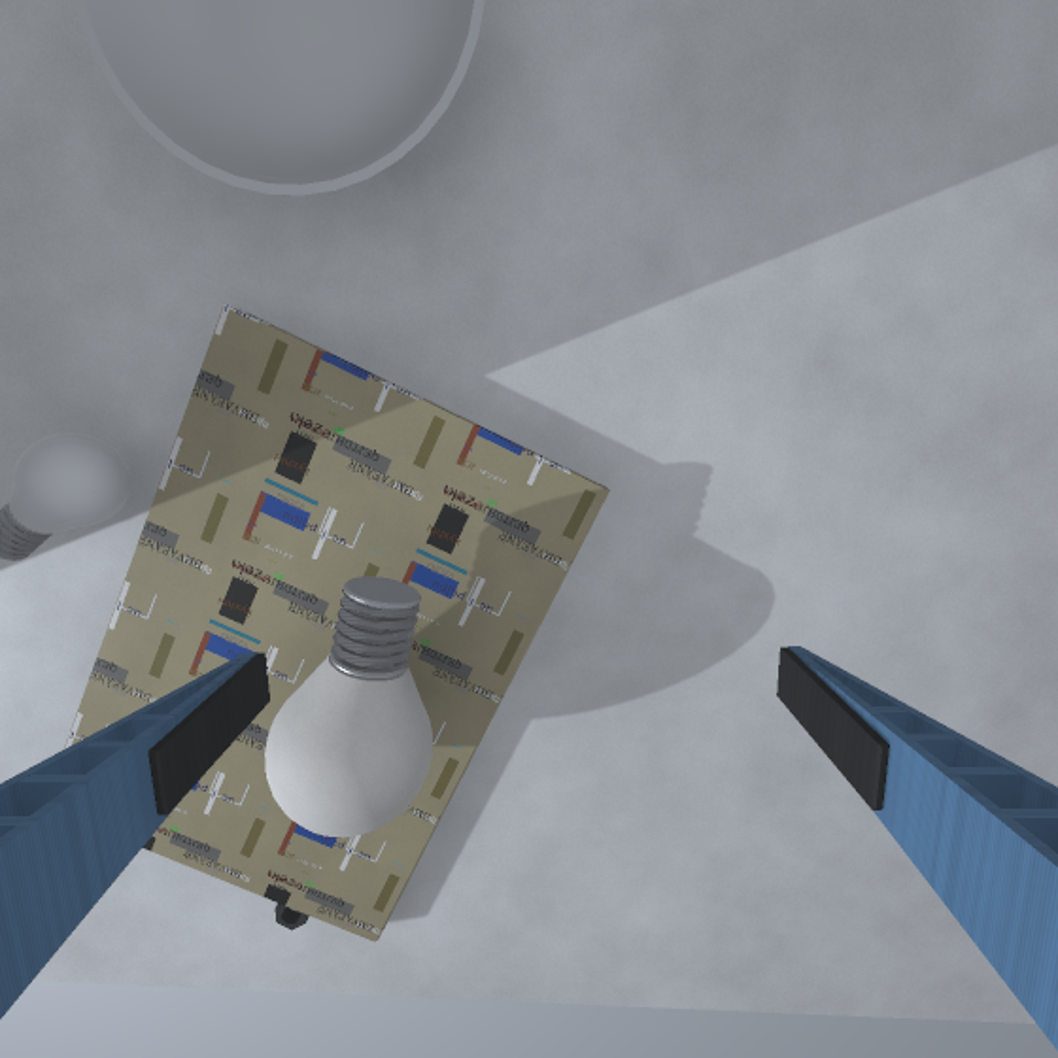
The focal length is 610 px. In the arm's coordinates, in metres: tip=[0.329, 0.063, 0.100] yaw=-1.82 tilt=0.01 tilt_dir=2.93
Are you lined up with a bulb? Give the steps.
Bulb: pixel (356, 720)
Where the gripper would land: (527, 559)
Offset right in the image ≈ -0.053 m
Offset up in the image ≈ -0.038 m
Image right, in the arm's axes = (cos(yaw), sin(yaw)) = (cos(-1.82), sin(-1.82)) = (-0.247, -0.969)
Image up, in the arm's axes = (-sin(yaw), cos(yaw)) = (0.969, -0.247)
Move = offset right · image right + offset up · image up = -0.053 · (-0.247, -0.969) + (-0.038) · (0.969, -0.247) = (-0.024, 0.061) m
Goal = tip + move = (0.329, 0.063) + (-0.024, 0.061) = (0.305, 0.124) m
Distance to move = √((-0.024)² + 0.061²) = 0.066 m
Lined up (within 0.02 m)? 0.066 ≥ 0.02, so no
